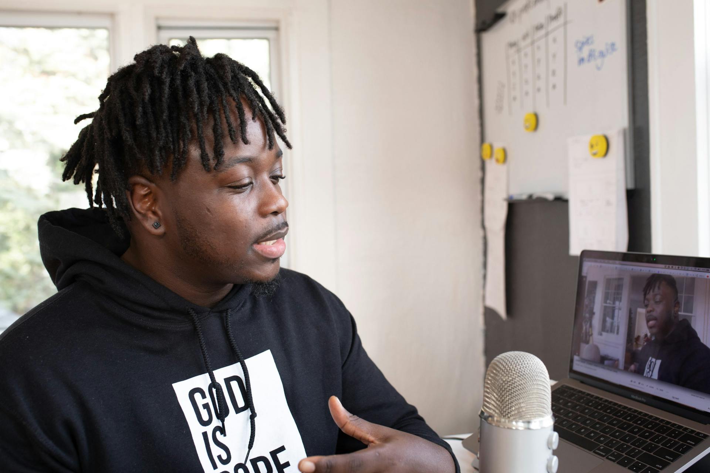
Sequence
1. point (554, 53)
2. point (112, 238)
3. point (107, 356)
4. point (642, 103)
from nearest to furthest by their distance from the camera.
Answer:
point (107, 356) → point (112, 238) → point (642, 103) → point (554, 53)

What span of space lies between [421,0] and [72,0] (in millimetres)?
1410

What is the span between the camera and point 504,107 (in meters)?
2.16

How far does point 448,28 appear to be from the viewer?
2.39 m

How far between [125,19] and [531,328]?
77.8 inches

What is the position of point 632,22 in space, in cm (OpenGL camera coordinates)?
(70, 54, -138)

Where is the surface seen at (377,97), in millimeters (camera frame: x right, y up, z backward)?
(97, 597, -2350)

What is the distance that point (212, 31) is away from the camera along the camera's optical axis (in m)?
2.34

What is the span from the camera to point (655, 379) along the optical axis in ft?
3.12

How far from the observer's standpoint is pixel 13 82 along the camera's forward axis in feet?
7.14

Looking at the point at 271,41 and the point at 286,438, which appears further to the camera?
the point at 271,41

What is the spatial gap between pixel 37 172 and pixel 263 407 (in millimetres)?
1748

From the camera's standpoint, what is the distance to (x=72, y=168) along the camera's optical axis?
108cm

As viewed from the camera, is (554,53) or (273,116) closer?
(273,116)

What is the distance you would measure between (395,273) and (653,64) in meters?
1.36

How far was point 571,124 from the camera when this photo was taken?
1660 mm

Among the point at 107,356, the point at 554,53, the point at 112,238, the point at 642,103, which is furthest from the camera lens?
the point at 554,53

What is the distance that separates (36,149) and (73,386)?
5.62 feet

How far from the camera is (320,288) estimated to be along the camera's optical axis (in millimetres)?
1213

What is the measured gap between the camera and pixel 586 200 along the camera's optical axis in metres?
1.56

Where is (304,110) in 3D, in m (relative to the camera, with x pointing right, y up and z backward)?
(-0.21, 0.52, -2.28)

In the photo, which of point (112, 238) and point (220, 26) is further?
point (220, 26)

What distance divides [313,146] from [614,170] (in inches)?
48.4
